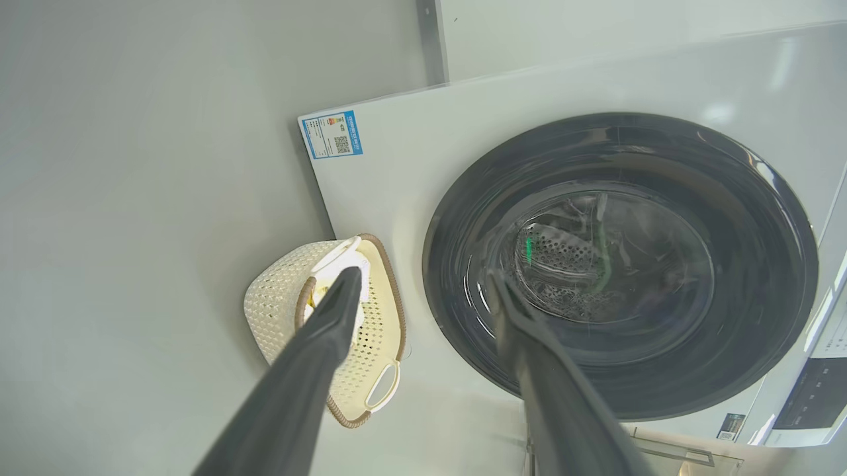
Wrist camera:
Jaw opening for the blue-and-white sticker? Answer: about 6.4 centimeters
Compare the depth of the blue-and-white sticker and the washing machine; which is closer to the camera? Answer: the washing machine
